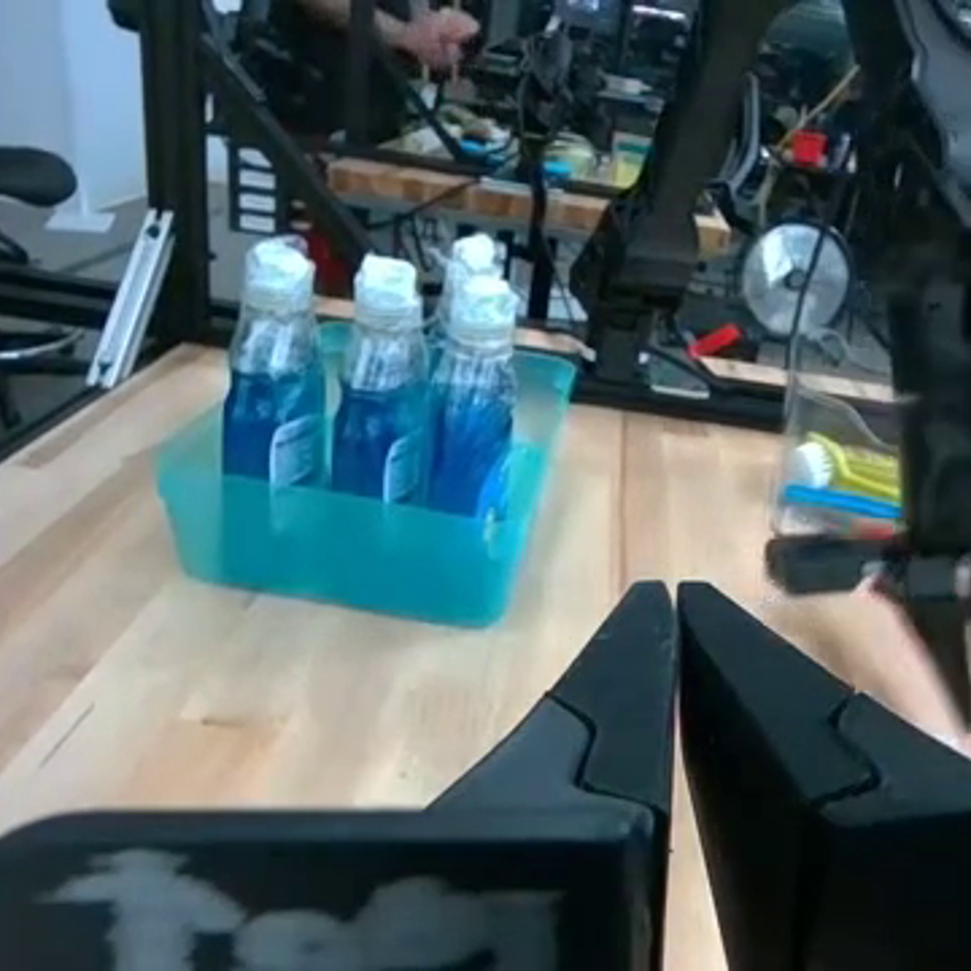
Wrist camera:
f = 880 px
Q: Tell me the width of the bottle seen at (381, 449) in the real world.
(A) 0.9 inches
(B) 2.6 inches
(C) 1.5 inches
A: C
Q: please estimate depth for the bottle seen at (381, 449)
(A) 7.6 inches
(B) 16.2 inches
(C) 34.6 inches
(D) 3.6 inches
A: B
Q: Along its longest axis, how long is the bottle seen at (381, 449)?
(A) 15.8 inches
(B) 4.4 inches
(C) 30.0 inches
(D) 8.3 inches
A: B
